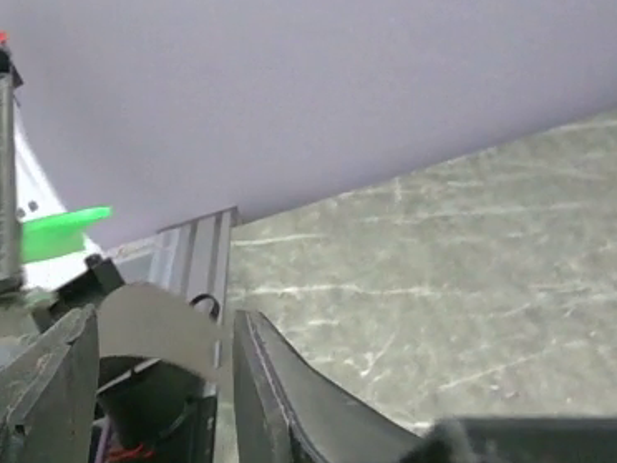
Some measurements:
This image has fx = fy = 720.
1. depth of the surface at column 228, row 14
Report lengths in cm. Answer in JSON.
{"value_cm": 67.7}
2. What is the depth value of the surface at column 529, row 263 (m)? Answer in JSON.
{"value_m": 0.589}
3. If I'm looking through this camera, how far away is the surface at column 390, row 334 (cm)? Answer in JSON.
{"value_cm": 57.0}
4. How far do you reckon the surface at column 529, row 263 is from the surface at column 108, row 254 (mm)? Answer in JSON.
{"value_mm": 455}
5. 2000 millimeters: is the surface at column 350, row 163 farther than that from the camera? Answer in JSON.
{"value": false}
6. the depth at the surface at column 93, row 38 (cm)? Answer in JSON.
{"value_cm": 67.9}
